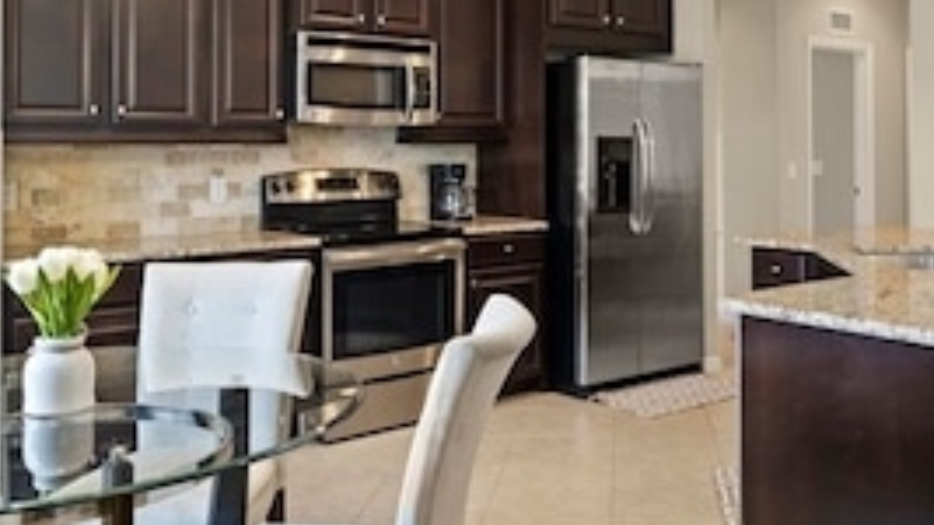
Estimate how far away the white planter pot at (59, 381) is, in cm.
194.5
